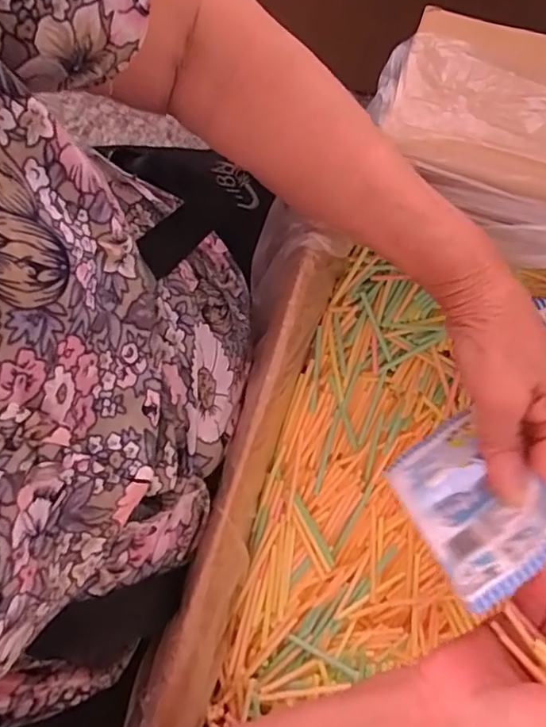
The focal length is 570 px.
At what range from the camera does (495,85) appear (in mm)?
316

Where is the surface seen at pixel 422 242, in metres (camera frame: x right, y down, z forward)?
(0.079, -0.064, 0.279)

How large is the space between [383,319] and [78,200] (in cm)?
24.4

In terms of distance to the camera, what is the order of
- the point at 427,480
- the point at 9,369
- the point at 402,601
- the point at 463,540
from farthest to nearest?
1. the point at 402,601
2. the point at 427,480
3. the point at 463,540
4. the point at 9,369

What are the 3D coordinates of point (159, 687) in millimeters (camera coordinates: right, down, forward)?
(-56, 168, 333)

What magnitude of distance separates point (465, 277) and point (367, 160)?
77mm

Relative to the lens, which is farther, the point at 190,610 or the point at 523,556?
the point at 190,610

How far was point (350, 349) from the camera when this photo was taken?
1.380 ft

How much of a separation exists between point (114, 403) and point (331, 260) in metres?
0.159

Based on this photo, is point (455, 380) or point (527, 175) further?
point (455, 380)

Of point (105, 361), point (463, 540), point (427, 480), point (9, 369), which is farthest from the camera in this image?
point (427, 480)

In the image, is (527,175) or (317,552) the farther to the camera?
(317,552)

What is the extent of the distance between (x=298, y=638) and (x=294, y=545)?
5.7 cm

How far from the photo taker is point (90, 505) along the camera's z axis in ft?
0.864

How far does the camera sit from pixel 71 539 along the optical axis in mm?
274

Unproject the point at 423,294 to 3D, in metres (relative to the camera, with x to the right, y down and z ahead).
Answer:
(0.113, -0.053, 0.405)

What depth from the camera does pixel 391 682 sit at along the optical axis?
11.42 inches

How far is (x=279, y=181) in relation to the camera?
0.978 feet

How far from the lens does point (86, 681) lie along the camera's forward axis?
38.4cm

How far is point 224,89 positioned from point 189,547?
25.0 cm

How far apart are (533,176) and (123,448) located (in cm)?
26.3

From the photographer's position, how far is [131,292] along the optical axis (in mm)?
264

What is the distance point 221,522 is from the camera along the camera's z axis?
0.328 metres
